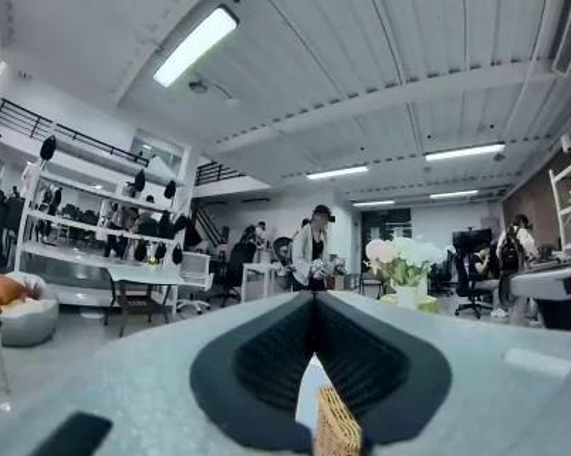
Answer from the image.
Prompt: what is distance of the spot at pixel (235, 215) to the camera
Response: 557.0 cm

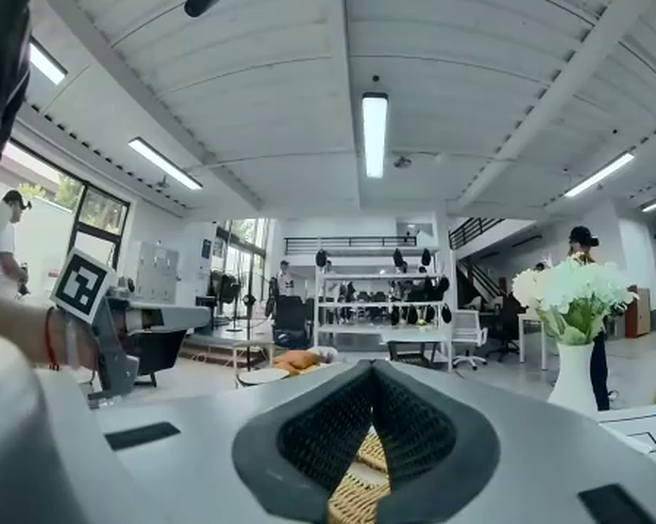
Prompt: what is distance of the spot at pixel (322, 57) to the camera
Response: 139.8 cm

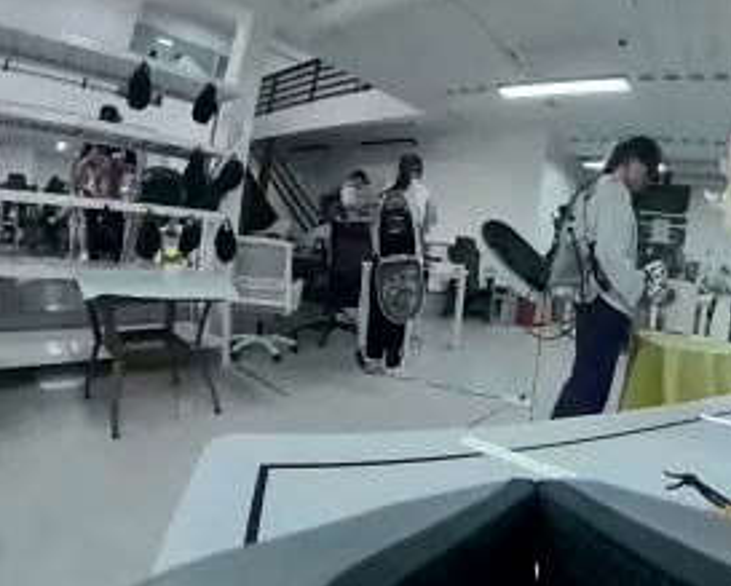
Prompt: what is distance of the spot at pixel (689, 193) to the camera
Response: 362.7 cm

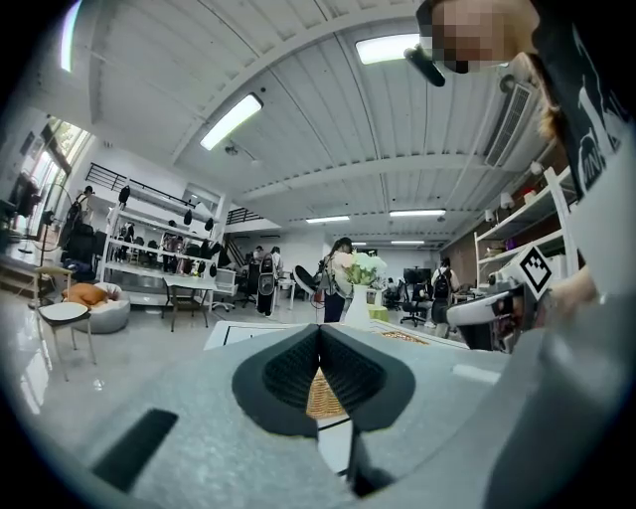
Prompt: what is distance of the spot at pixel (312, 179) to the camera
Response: 270.5 cm

